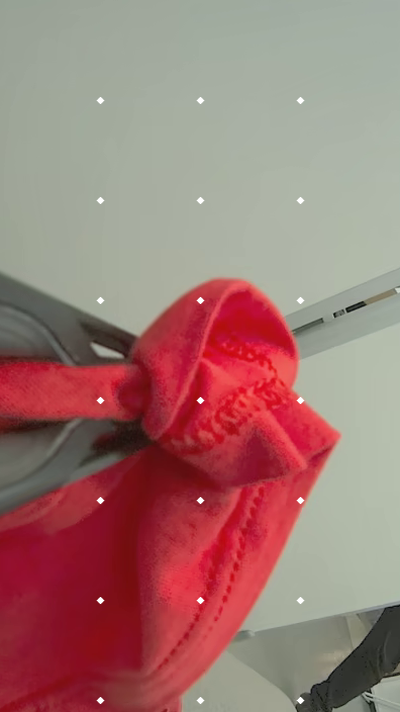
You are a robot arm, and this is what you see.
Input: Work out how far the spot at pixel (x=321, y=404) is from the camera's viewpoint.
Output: Roughly 82.4 centimetres.
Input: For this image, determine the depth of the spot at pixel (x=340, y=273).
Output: It's about 67.7 centimetres away.
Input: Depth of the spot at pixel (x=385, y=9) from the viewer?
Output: 48.7 centimetres.
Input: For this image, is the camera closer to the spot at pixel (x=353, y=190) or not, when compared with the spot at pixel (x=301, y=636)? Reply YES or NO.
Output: YES.
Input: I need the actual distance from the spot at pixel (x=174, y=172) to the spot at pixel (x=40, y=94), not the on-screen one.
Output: They're about 16.8 centimetres apart.
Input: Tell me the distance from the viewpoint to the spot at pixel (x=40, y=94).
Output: About 51.6 centimetres from the camera.
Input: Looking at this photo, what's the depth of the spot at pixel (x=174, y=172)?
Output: It's roughly 58.0 centimetres from the lens.
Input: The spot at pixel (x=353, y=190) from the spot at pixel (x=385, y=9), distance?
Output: Close to 18.0 centimetres.
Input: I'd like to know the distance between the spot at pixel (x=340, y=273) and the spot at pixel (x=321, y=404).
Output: About 23.9 centimetres, straight-line.
